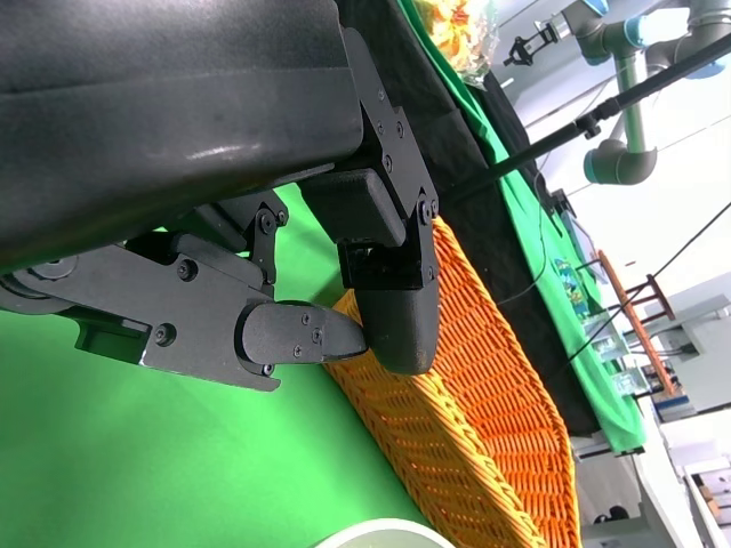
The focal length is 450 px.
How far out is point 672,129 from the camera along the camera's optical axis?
1580 mm

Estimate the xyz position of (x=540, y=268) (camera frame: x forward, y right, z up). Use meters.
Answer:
(0.844, 0.315, 0.012)

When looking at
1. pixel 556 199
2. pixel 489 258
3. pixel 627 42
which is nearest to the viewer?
pixel 489 258

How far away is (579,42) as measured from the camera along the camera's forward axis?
115.1 cm

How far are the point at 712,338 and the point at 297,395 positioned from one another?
52.76 inches

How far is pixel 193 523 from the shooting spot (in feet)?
0.674

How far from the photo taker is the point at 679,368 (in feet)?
4.027

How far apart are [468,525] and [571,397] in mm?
687

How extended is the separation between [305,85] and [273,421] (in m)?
0.233

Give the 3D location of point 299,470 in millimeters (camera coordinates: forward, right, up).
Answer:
(269, -44, -118)

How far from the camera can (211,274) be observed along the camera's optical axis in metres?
0.093

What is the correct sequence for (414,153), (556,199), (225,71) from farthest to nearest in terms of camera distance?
1. (556,199)
2. (414,153)
3. (225,71)

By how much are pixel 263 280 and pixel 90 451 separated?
0.439 ft

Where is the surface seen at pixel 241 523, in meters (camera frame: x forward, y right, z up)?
(0.224, -0.067, -0.126)

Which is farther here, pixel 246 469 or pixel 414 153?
pixel 246 469

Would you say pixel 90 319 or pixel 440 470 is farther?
pixel 440 470

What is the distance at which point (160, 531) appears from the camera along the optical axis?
0.192 metres

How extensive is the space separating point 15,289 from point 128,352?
2.3 centimetres

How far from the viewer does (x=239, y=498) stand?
229mm

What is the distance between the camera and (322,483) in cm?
28.0

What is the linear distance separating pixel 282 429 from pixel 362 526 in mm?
109

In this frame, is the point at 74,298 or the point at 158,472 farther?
the point at 158,472

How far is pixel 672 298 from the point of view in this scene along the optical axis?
1.394m
